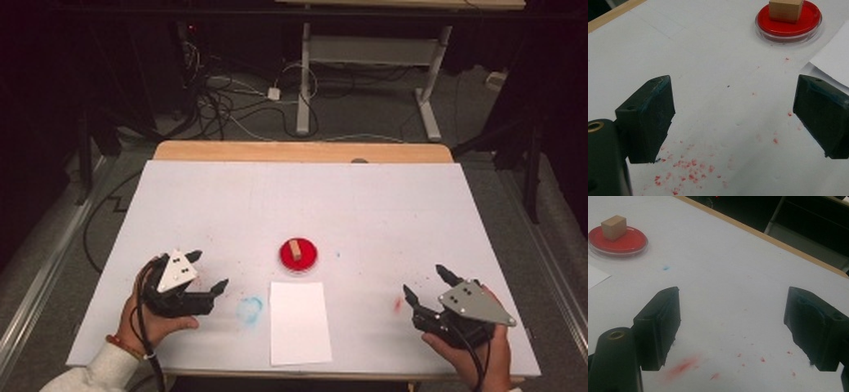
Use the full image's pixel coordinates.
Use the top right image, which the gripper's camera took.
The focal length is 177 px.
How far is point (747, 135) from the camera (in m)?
0.157
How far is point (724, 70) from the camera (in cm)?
20.6
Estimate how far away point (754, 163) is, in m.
0.143
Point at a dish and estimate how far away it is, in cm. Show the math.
Position in the image: (781, 28)
Endpoints: (756, 26), (821, 19)
Span in the image = sqrt((821 - 756)**2 + (26 - 19)**2) = 65 px
Physical span ~ 7.6 cm
Distance = focal length * physical span / span in the image = 177 * 7.6 / 65 = 20.7 cm
